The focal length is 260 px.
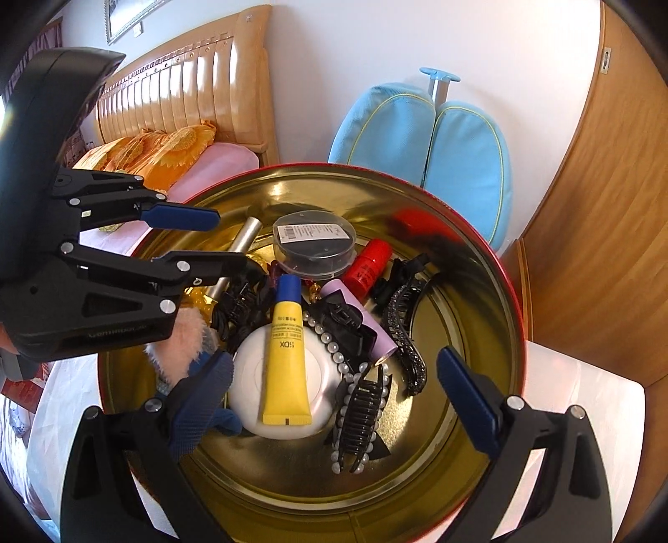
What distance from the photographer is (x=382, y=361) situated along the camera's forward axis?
0.183 meters

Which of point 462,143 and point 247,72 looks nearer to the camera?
point 462,143

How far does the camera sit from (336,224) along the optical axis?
9.27 inches

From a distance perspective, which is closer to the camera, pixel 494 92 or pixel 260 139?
pixel 494 92

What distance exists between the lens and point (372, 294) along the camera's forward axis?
0.707ft

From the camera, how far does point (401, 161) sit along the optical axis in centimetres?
49.1

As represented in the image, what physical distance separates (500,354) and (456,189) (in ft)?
1.492

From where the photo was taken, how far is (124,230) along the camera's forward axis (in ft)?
1.998

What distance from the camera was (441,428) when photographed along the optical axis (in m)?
0.156

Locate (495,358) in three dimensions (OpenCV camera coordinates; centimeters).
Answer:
(10.4, 5.3, 13.8)

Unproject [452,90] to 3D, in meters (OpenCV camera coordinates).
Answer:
(0.353, -0.573, 0.566)

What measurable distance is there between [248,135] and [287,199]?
81.4 centimetres

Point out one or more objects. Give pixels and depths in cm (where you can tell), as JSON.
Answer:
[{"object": "rhinestone clip", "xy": [403, 334], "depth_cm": 17.7}, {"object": "white round compact", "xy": [251, 393], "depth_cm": 14.4}, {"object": "blue cap", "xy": [289, 288], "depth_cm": 17.1}, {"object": "white table", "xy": [585, 401]}]

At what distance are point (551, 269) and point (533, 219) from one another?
0.946 ft

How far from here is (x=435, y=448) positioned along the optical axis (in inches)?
5.75

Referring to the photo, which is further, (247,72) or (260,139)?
(260,139)

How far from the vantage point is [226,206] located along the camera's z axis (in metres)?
0.209

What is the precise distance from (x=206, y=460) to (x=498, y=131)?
0.658m
